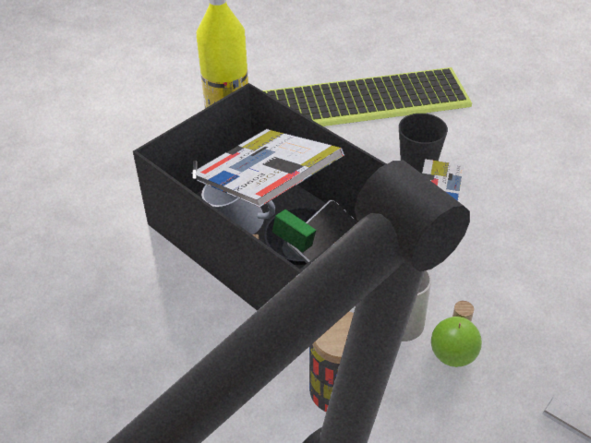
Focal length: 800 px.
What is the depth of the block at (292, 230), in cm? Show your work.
Actual size ≈ 7.0 cm
Edges: (275, 218), (312, 243)
Size in pixels = √((312 - 275)² + (243 - 218)²) = 45 px
Distance = focal length · actual size / size in pixels = 800 · 7.0 / 45 = 124.4 cm
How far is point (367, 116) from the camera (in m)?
1.62
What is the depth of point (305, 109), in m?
1.63
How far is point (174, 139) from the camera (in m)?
1.36
